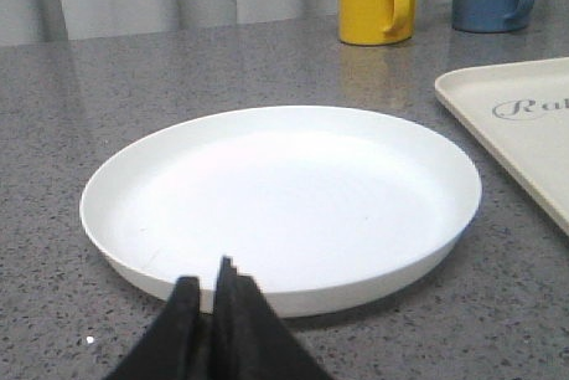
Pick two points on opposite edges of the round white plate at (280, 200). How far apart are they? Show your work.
True size ≈ 16.7 cm
Edge pixels: (79, 211), (476, 211)
Size in the image = 476 − 79 = 397 px
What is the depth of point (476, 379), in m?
0.191
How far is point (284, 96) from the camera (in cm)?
45.8
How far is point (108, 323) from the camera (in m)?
0.235
